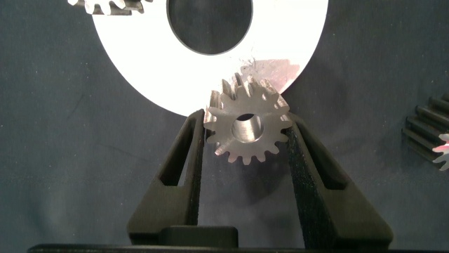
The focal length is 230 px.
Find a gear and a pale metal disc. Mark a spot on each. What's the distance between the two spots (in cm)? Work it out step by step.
Gear: at (257, 114), depth ≈ 10.6 cm
Pale metal disc: at (173, 74), depth ≈ 14.8 cm
Gap in the image plane ≈ 5.6 cm
Depth gap = 14.8 - 10.6 = 4.2 cm
Straight-line distance = √(gap in the image plane² + depth gap²) = √(5.6² + 4.2²) = 7.0 cm
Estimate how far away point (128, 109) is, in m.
0.17
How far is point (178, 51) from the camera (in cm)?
14.2
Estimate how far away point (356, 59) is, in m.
0.15
